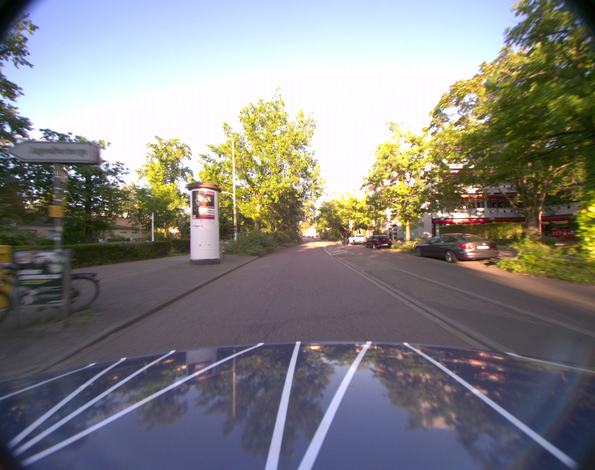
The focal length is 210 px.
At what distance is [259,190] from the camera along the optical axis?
23080mm

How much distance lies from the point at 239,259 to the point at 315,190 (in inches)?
521

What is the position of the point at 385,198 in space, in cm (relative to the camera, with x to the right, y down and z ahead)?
(744, -328, 1788)

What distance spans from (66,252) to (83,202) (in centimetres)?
1257

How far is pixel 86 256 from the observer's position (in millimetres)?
9557

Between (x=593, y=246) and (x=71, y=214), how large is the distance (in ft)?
99.4

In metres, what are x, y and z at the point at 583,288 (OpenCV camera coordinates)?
(8.09, 1.44, 5.93)

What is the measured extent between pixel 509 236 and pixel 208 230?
2851 centimetres

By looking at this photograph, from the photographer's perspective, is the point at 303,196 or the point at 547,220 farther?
the point at 547,220

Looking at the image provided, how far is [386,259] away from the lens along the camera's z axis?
13457 mm

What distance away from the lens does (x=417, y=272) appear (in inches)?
349

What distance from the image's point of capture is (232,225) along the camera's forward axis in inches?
1403

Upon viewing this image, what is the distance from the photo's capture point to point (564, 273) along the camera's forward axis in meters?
6.65

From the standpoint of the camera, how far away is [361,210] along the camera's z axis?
3349 centimetres

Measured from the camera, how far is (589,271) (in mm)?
6366

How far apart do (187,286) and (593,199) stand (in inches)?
513

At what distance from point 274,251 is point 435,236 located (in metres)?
30.8

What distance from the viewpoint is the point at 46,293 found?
3.34 metres

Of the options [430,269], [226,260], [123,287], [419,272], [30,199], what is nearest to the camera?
[123,287]

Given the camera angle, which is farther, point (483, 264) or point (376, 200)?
point (376, 200)

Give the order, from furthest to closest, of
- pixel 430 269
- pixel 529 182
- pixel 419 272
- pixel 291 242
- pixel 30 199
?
pixel 291 242 → pixel 529 182 → pixel 30 199 → pixel 430 269 → pixel 419 272

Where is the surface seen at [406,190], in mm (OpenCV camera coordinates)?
(8008, -3474, 15557)

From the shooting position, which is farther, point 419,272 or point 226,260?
point 226,260
